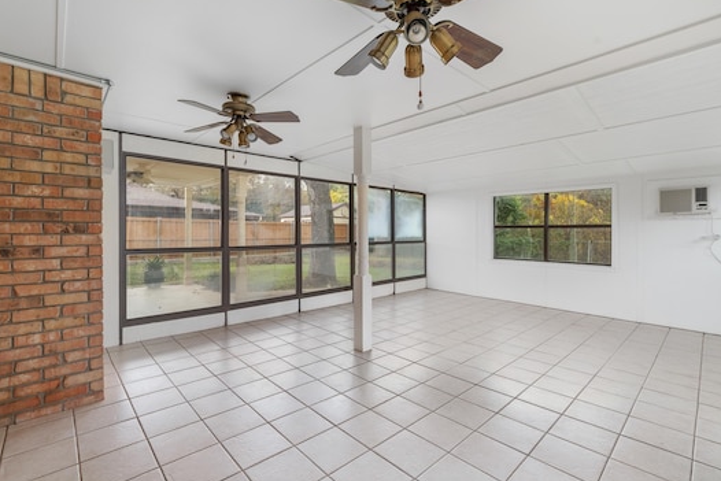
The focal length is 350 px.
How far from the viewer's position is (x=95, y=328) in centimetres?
276

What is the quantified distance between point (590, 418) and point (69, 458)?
3570 millimetres

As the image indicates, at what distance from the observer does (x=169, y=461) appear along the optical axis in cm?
213

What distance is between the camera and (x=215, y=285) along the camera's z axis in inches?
199

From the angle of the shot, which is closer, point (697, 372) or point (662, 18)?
point (662, 18)

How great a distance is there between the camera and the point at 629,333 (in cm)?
488

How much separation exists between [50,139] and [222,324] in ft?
10.5

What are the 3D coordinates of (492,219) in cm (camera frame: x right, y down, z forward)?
(269, -44, 714)

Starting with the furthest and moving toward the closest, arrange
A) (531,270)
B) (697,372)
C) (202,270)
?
(531,270) > (202,270) > (697,372)

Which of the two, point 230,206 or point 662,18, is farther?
point 230,206

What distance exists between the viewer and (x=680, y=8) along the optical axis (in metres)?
1.84

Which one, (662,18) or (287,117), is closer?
(662,18)

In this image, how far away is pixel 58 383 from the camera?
103 inches

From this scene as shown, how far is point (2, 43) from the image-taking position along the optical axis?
2139 millimetres

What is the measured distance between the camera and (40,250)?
2.51 meters

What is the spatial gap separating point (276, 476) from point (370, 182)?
19.1ft

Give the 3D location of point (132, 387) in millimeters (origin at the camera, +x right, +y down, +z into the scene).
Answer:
(-2054, 1307, 3084)

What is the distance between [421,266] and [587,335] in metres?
3.97

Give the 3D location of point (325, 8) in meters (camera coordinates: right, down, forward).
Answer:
(-0.19, -1.26, 1.83)

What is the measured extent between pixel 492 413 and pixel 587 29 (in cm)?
270

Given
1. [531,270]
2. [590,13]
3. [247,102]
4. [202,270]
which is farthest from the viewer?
[531,270]

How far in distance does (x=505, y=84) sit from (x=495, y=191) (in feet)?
14.8

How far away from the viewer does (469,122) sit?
3.65 m
